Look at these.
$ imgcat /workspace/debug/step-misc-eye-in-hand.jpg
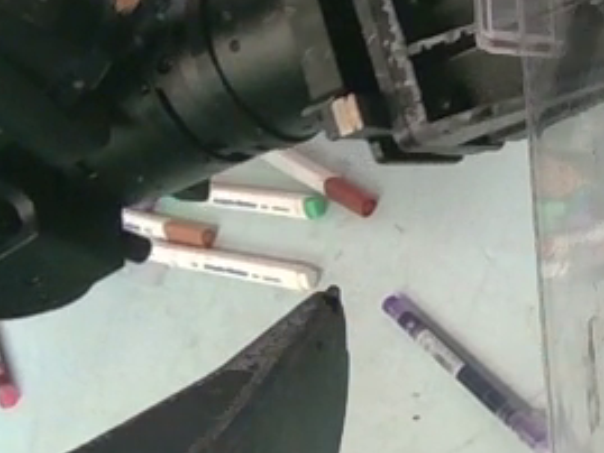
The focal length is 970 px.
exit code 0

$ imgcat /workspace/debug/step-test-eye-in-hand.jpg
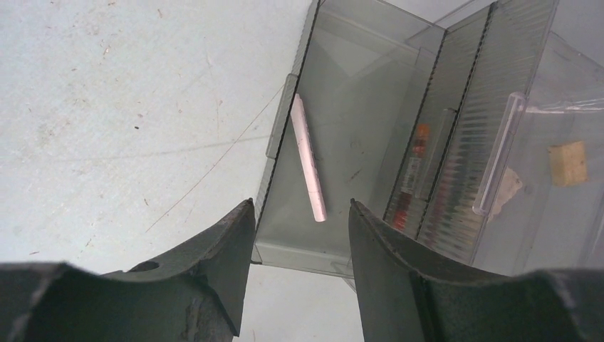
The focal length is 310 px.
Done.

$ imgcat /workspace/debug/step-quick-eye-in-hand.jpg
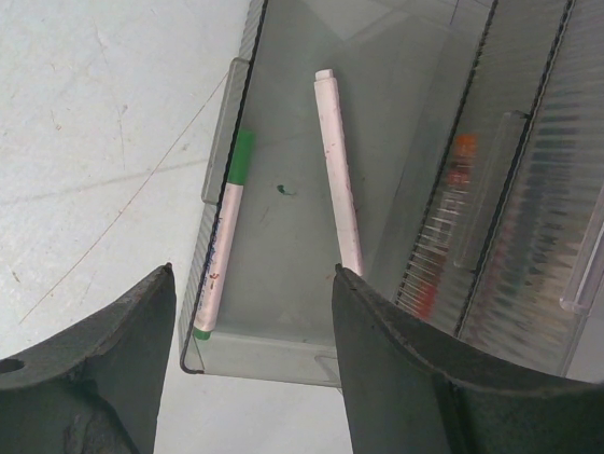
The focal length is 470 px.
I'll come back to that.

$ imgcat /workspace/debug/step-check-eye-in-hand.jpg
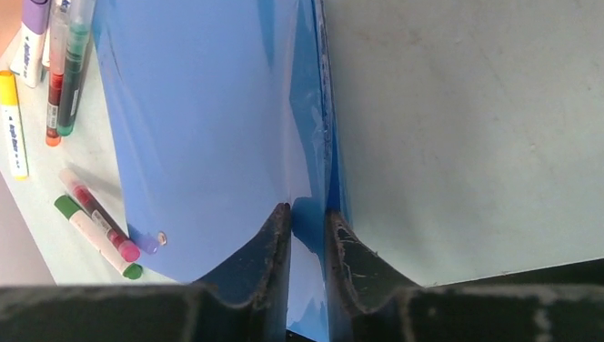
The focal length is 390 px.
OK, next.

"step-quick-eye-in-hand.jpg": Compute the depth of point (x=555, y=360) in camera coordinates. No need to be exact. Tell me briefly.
Around 0.16 meters.

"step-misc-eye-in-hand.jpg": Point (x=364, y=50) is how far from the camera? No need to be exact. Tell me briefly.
Maybe 0.26 meters.

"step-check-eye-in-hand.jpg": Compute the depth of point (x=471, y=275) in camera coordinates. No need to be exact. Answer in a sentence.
The camera is 0.13 meters from point (x=471, y=275).

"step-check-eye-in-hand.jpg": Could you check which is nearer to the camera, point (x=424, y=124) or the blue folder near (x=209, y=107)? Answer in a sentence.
It's point (x=424, y=124).

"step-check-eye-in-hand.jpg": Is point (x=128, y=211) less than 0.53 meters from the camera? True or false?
True

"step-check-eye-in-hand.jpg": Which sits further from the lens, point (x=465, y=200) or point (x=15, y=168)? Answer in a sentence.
It's point (x=15, y=168).

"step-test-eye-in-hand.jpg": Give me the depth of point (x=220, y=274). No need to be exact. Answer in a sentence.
It's roughly 0.09 meters from the lens.

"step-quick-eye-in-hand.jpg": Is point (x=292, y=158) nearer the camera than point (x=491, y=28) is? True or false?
False

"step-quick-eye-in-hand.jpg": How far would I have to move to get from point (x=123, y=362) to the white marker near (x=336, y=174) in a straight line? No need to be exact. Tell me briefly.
Just about 0.20 meters.

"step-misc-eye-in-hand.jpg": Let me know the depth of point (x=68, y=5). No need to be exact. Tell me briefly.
Roughly 0.29 meters.

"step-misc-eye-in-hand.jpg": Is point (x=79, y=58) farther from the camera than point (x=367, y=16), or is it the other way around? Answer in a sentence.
I think point (x=79, y=58).

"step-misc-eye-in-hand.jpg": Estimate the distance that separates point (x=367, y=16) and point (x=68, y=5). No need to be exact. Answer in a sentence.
That's roughly 0.09 meters.

